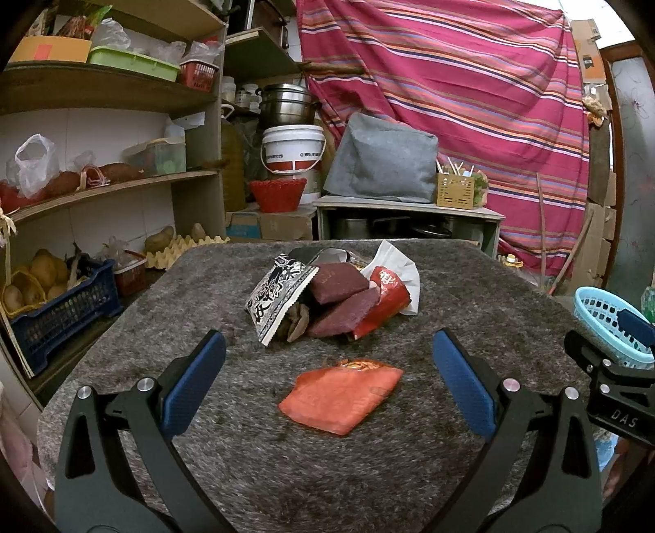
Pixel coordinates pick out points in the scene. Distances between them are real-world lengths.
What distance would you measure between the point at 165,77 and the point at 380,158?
0.829 metres

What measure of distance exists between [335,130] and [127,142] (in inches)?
39.19

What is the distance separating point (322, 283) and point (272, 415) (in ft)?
0.504

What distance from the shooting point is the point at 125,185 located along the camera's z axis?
0.428 metres

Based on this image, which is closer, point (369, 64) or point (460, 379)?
point (460, 379)

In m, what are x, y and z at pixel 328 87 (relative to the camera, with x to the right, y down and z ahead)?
(0.002, -0.922, 1.121)

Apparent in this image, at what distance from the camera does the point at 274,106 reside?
97.8cm

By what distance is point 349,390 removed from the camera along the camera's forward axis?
0.183 meters

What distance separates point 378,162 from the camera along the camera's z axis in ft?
3.087

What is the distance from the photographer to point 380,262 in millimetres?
355

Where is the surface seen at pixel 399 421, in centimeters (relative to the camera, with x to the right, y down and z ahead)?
(5.8, 12.8, 16.8)

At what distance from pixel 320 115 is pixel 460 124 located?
2.439 ft

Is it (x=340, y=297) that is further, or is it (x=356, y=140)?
(x=356, y=140)

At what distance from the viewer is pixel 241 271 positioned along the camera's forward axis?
1.480ft

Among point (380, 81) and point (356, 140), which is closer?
point (356, 140)

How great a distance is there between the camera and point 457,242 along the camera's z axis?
583 mm

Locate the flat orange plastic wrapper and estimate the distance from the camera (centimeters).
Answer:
(342,394), 18.2 centimeters

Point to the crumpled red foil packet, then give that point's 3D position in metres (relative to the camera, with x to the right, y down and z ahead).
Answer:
(385,301), at (0.062, 0.043, 0.267)

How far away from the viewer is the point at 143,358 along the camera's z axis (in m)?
0.215
